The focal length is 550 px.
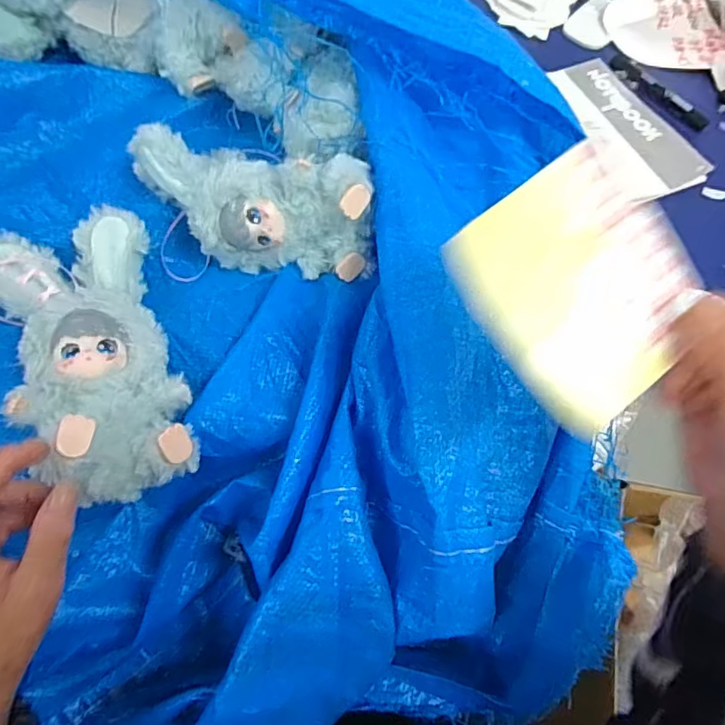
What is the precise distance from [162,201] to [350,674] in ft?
1.343

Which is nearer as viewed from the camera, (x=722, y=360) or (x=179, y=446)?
(x=722, y=360)

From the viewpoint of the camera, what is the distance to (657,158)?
1.904 ft

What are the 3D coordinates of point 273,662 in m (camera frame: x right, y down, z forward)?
(-0.058, 0.196, 0.359)

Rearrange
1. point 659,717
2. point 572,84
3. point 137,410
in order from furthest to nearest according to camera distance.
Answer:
point 572,84
point 137,410
point 659,717

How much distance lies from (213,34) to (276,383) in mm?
337

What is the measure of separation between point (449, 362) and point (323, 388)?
0.322ft

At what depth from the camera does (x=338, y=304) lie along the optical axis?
0.440m

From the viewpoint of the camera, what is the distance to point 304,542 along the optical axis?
36.6 centimetres

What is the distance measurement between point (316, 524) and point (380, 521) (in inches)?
2.47

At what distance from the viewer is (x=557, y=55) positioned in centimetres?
67.1

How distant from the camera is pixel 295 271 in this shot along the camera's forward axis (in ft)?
1.567

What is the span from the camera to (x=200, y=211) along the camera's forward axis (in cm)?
44.5

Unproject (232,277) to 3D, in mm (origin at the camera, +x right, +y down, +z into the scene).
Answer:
(-114, -74, 481)

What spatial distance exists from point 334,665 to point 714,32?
81.2cm

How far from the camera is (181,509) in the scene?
43.7 centimetres

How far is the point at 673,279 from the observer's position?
11.25 inches

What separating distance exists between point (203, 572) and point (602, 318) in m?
0.348

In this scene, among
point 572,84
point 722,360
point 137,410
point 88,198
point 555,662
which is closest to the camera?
point 722,360

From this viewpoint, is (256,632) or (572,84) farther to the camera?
(572,84)

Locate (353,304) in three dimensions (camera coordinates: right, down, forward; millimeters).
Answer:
(-7, -47, 443)

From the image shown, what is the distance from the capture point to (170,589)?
1.340 feet

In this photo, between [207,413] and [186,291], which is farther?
[186,291]
